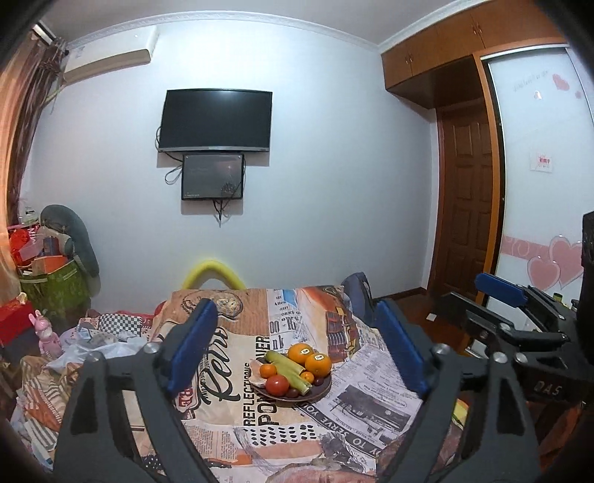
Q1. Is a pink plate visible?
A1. No

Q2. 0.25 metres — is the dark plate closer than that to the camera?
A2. No

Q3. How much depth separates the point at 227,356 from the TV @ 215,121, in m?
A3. About 0.70 metres

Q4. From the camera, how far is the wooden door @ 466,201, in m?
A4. About 1.66 metres

